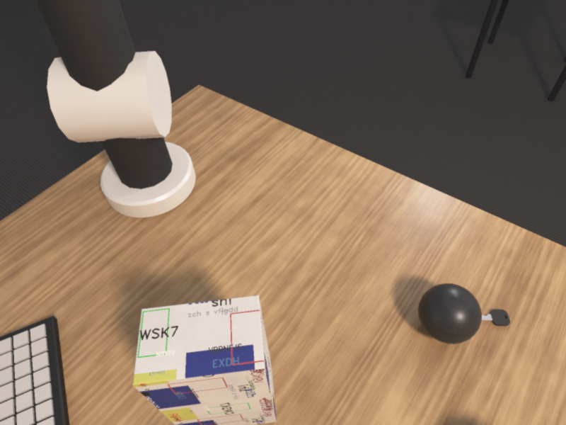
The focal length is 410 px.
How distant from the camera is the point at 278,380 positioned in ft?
1.493

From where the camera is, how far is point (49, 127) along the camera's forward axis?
1910 millimetres

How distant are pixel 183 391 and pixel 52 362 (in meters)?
0.237

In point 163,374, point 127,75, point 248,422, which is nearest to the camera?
point 163,374

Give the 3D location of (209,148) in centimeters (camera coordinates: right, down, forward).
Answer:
(-12.8, -11.1, 70.7)

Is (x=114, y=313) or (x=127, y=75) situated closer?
(x=127, y=75)

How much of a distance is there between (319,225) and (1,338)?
42.4cm

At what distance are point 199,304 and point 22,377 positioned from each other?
0.275m

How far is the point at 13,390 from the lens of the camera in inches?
17.55

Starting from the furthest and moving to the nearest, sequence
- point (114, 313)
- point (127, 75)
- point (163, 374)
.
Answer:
point (114, 313), point (127, 75), point (163, 374)

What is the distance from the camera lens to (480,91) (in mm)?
1948

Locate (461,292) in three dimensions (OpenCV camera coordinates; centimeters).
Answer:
(19.4, 8.7, 44.2)

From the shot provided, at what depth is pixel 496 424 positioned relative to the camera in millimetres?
418

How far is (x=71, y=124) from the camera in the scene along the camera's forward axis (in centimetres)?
49.4

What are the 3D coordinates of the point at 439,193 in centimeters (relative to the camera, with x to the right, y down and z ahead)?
(23.8, -2.9, 61.9)

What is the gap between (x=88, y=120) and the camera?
1.611ft

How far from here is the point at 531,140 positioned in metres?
1.718

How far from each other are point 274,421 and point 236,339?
16.7 cm

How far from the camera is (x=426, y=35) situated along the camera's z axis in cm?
230.6

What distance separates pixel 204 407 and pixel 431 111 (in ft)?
5.911

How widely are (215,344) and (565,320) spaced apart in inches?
16.77

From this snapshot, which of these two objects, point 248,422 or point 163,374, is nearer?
point 163,374

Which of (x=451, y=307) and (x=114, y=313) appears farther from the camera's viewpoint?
(x=114, y=313)
